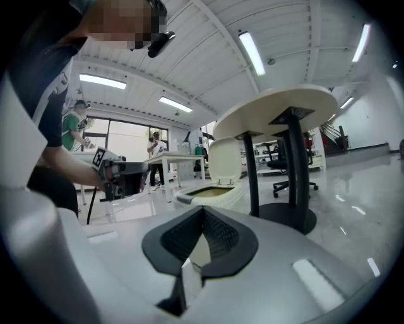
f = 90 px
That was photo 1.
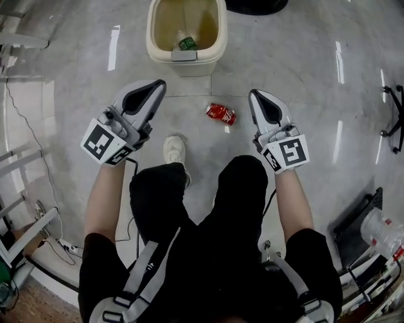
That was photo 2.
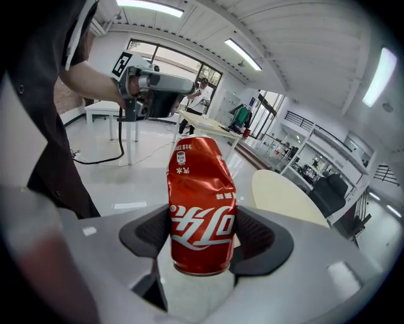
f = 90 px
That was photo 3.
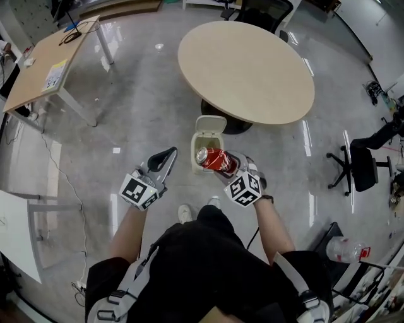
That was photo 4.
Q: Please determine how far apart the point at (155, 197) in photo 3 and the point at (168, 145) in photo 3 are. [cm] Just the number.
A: 121
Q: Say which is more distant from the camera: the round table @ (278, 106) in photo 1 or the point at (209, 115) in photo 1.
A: point at (209, 115) in photo 1
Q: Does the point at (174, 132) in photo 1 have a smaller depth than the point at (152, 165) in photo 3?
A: no
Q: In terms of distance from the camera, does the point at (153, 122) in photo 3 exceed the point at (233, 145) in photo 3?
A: yes
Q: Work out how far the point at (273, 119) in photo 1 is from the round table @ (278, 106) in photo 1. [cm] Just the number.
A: 11
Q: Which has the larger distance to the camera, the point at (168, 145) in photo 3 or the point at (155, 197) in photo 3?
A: point at (168, 145) in photo 3
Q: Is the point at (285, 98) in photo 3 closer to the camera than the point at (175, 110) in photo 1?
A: no
